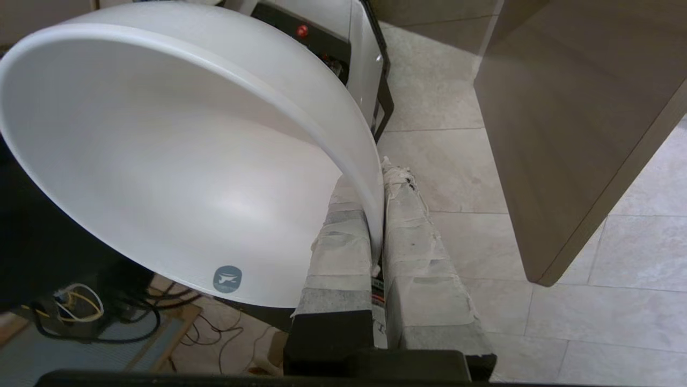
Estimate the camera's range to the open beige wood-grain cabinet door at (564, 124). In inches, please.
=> 15.4
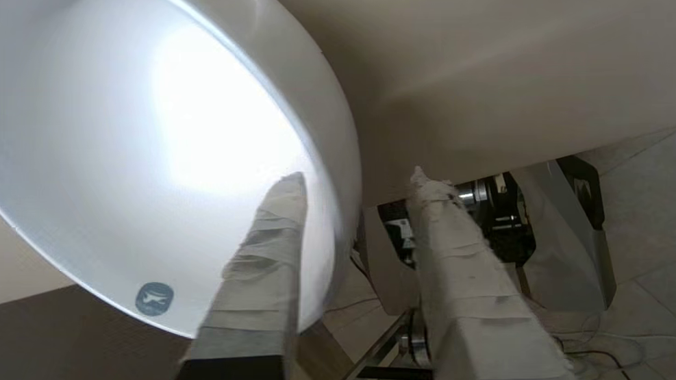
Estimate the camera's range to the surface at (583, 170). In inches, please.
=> 35.3
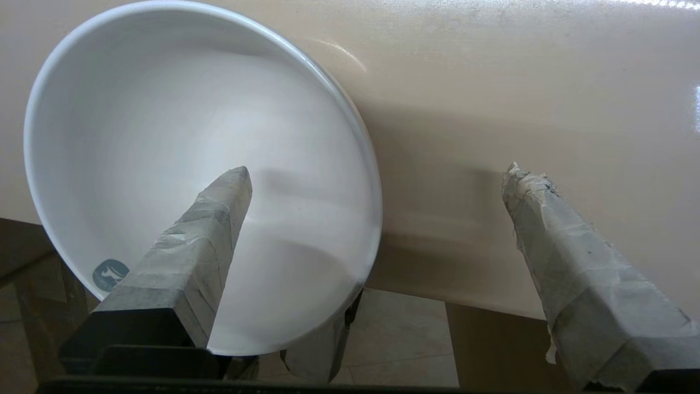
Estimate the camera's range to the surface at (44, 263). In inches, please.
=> 54.9
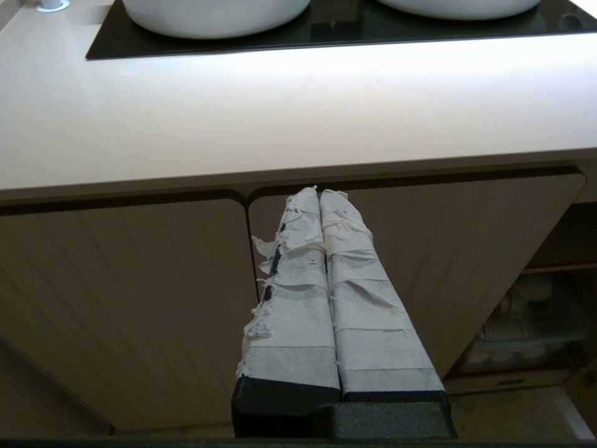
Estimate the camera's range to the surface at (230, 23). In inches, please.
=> 24.3
